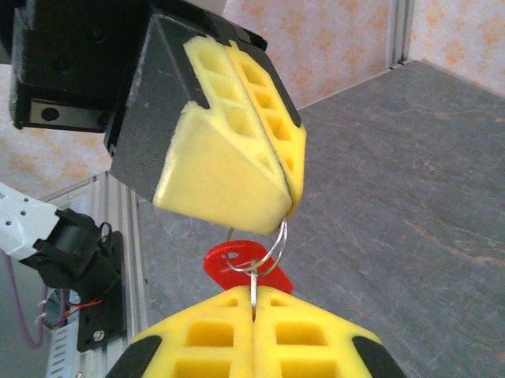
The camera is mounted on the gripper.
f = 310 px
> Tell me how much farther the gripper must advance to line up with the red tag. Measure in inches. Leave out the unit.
0.6
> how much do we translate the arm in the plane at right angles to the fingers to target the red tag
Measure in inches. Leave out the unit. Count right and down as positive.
(-0.2, -0.3)
